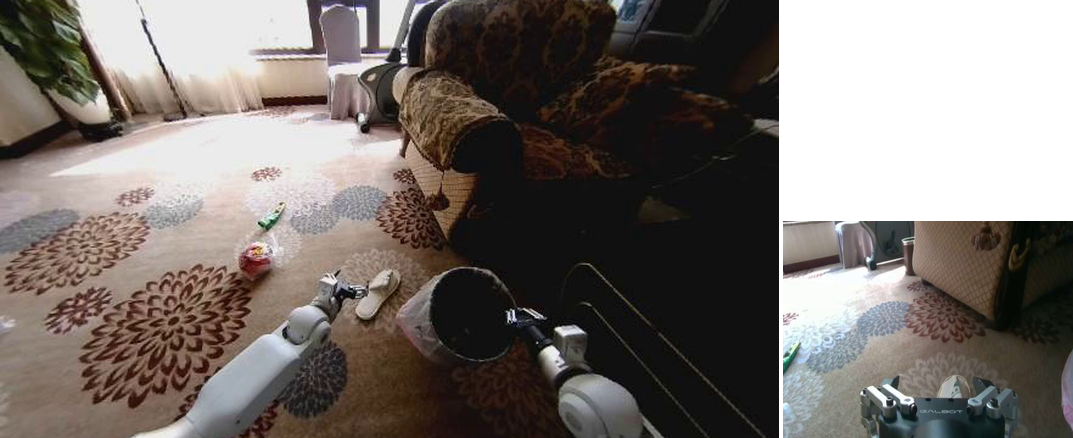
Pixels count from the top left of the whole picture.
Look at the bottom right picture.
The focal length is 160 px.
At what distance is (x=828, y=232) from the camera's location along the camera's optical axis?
7.796 feet

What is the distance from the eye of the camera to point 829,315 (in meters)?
1.072

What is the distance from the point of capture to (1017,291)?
0.709 meters

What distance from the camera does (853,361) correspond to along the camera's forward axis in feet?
2.281

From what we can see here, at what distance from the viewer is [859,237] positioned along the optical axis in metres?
2.102

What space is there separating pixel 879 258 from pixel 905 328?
1.447 m

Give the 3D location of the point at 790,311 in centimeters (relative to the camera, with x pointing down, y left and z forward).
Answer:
(-10.1, 104.6, 118.3)

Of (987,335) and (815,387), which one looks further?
(987,335)

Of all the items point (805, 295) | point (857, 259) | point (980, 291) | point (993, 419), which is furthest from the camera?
point (857, 259)

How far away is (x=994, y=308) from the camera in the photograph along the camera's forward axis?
0.704 meters

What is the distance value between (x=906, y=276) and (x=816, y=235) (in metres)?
1.779

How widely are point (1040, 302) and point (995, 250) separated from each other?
1.637ft

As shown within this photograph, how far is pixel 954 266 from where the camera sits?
2.876 feet

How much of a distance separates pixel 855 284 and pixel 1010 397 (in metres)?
1.646

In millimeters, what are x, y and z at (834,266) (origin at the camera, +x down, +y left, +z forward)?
(-708, 1390, 2309)

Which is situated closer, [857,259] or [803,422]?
[803,422]

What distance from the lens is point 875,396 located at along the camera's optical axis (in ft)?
0.454

